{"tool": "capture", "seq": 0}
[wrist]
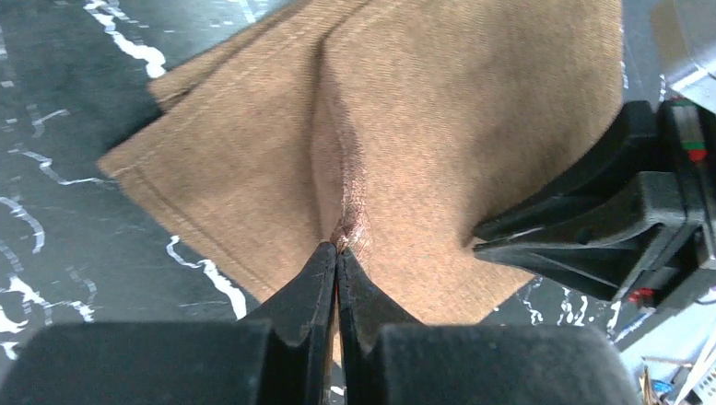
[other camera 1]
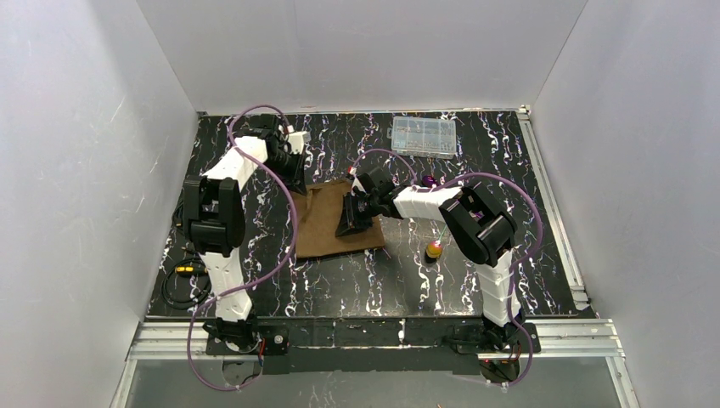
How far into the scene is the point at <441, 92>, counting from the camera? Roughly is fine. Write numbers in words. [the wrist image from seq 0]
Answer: Twenty centimetres.
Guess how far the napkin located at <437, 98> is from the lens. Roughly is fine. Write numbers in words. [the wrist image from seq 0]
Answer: Twenty centimetres.
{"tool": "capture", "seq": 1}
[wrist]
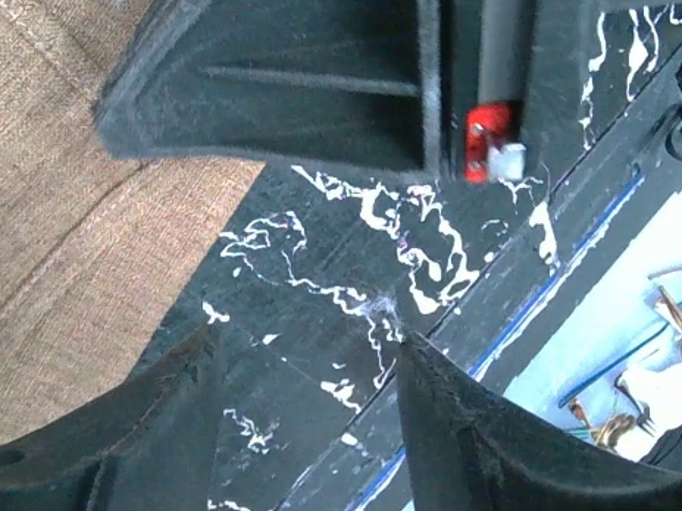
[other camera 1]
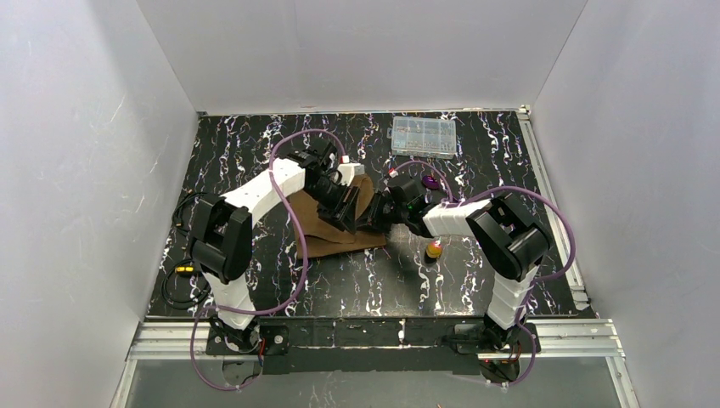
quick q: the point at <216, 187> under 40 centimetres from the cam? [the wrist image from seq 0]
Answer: Yes.
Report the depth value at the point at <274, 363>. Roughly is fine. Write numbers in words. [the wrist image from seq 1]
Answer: Twenty-nine centimetres.
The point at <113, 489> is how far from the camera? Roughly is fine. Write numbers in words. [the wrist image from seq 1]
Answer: Seven centimetres.
